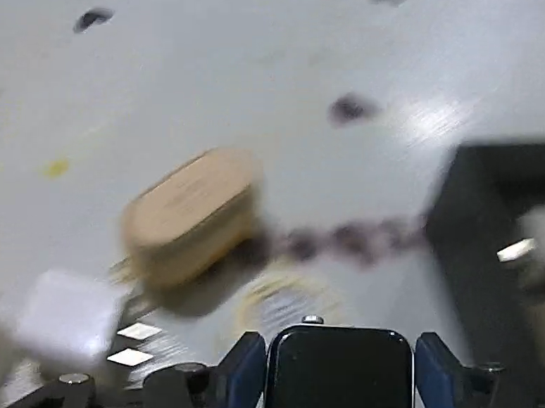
To place a cup beside the white plug charger on the side away from the yellow tape measure, should it go right or left of the white plug charger in the image?
left
If a robot asked for the item further right, in the camera's view, chose wrongly, which did it take, the white plug charger or the yellow tape measure?
the white plug charger
